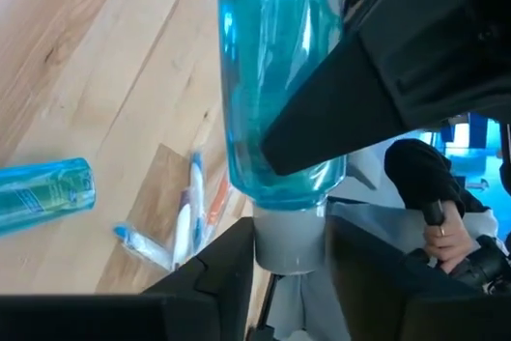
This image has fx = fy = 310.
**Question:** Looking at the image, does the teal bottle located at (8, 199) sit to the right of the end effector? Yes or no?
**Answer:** no

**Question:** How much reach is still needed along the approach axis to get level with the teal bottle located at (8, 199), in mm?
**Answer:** Only counting the approach direction, the teal bottle located at (8, 199) is forward of the fingertip plane by 51 millimetres.

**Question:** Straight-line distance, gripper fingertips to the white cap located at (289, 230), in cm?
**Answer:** The gap between the jaw tips and the white cap located at (289, 230) is about 1.4 centimetres.

